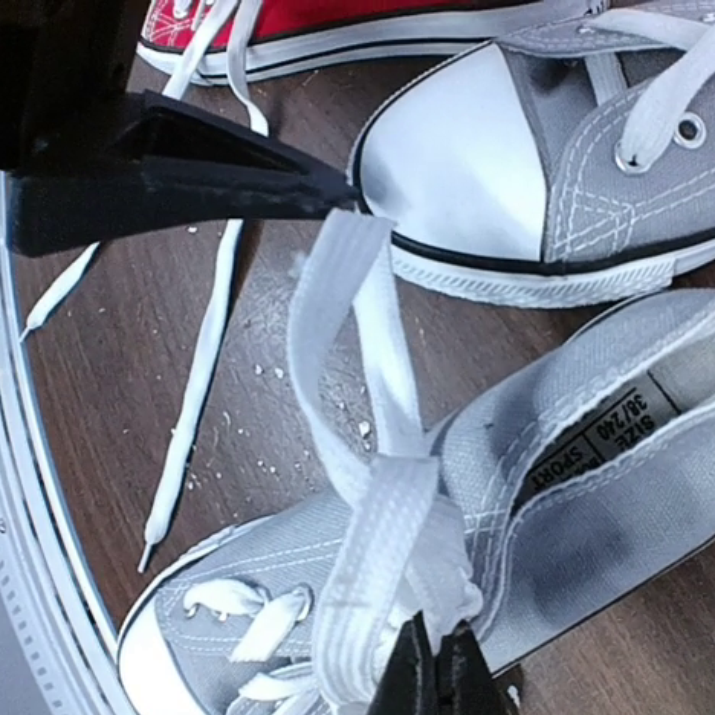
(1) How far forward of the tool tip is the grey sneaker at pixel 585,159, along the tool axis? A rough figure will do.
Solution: Approx. 2 inches
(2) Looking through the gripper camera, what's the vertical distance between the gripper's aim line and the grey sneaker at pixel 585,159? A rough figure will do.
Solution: 3 inches up
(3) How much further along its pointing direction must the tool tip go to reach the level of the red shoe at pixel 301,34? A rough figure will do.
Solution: Approx. 5 inches
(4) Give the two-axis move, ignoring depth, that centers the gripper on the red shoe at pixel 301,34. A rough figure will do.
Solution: 2 inches to the left; 5 inches up
